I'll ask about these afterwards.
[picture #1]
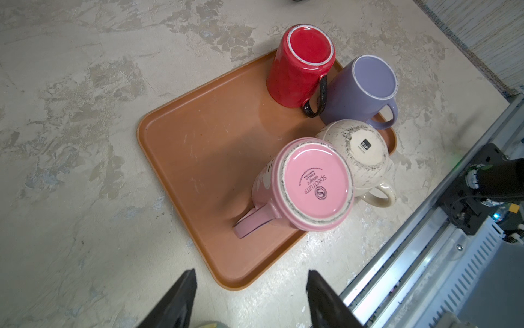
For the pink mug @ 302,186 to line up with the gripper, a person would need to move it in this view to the left.
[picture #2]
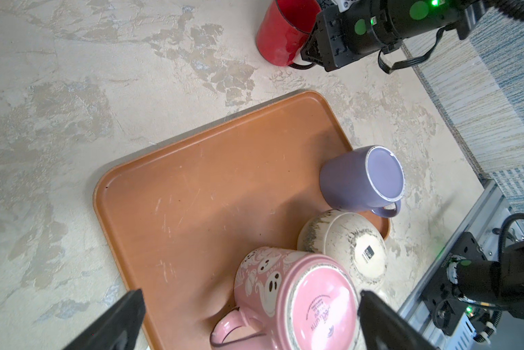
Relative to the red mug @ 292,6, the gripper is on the left.
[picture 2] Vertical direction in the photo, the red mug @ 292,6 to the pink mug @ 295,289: down.
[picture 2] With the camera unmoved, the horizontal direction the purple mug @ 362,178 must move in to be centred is left.
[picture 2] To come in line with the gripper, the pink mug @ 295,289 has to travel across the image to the left.
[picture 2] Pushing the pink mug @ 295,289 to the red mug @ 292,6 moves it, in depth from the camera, farther
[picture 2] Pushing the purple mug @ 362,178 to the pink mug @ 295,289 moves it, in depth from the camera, closer
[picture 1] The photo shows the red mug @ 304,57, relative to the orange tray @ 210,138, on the right.
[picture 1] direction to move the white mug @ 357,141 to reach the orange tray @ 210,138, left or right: left
